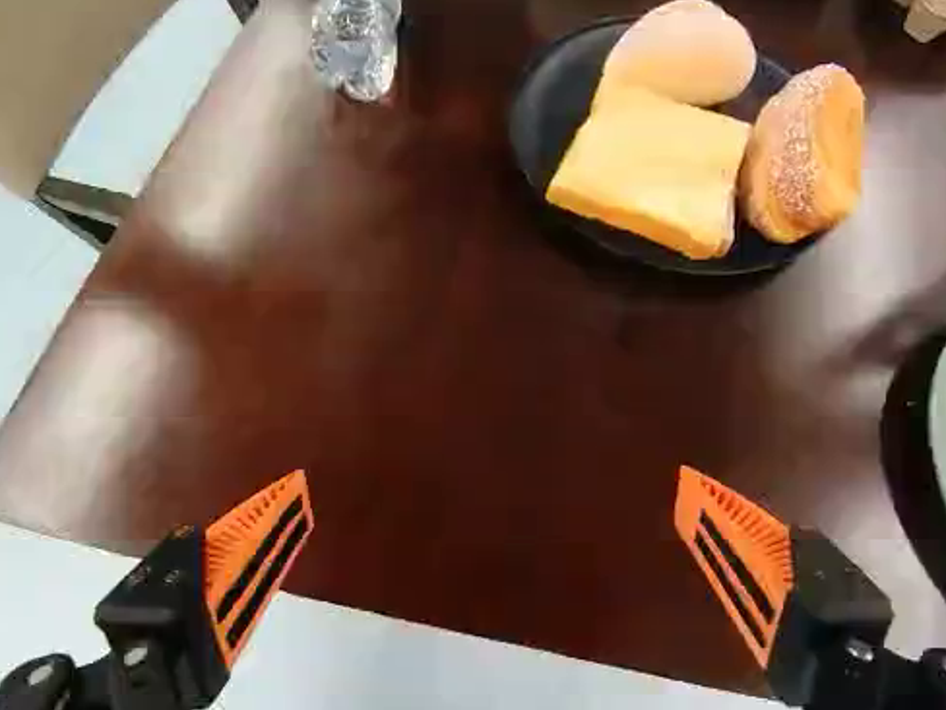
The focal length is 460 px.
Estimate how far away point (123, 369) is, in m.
0.272
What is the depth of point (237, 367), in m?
0.276
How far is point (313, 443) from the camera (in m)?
0.262
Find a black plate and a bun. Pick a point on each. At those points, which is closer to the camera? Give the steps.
Black plate: at (553, 99), depth ≈ 35.9 cm
Bun: at (803, 160), depth ≈ 28.2 cm
Compare the depths: 28.2 < 35.9
Closer to the camera: bun
